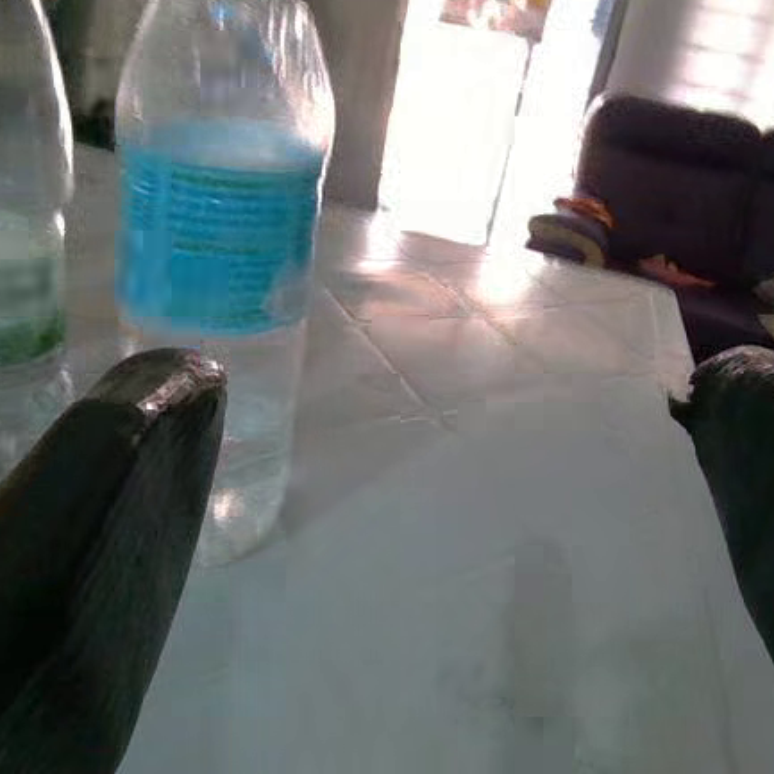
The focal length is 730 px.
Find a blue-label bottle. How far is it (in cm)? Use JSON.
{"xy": [224, 238], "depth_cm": 18.9}
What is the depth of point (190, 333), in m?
0.197
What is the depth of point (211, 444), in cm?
9.4
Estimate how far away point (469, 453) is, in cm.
34.9
